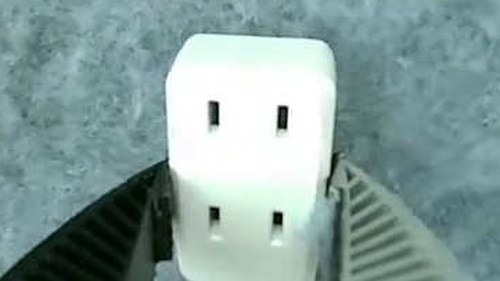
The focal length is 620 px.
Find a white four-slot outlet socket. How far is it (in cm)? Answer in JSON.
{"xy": [251, 137], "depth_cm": 11.5}
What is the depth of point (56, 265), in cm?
9.7
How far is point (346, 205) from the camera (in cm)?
11.3
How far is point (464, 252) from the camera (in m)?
0.146
